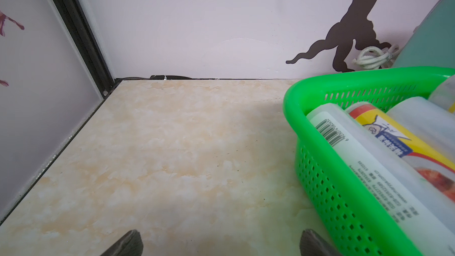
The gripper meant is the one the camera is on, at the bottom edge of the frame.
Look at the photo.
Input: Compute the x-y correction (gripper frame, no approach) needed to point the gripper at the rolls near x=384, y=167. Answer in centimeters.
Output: right: 11.7 cm / up: 2.0 cm
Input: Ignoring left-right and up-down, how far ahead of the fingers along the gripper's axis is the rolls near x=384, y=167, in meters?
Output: 0.038 m
